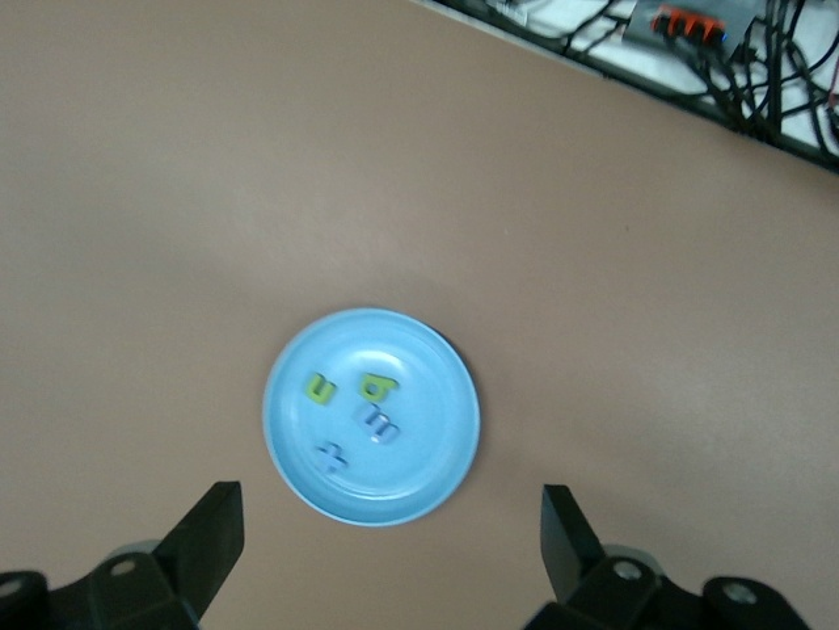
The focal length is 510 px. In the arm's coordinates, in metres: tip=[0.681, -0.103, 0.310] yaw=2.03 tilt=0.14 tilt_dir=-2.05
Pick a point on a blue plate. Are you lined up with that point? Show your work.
Blue plate: pixel (433, 474)
Spot straight below the gripper: (442, 395)
Offset right in the image ≈ -0.010 m
Offset up in the image ≈ -0.072 m
Image right, in the arm's axes = (cos(yaw), sin(yaw)) = (cos(2.03), sin(2.03)) = (-0.443, 0.896)
Image up, in the arm's axes = (-sin(yaw), cos(yaw)) = (-0.896, -0.443)
Move = offset right × image right + offset up × image up = -0.010 × (-0.443, 0.896) + (-0.072) × (-0.896, -0.443) = (0.069, 0.023) m
Goal = tip + move = (0.681, -0.103) + (0.069, 0.023) = (0.750, -0.080) m
Distance to move = √(0.069² + 0.023²) = 0.073 m
Lined up (within 0.02 m)? 0.073 ≥ 0.02, so no
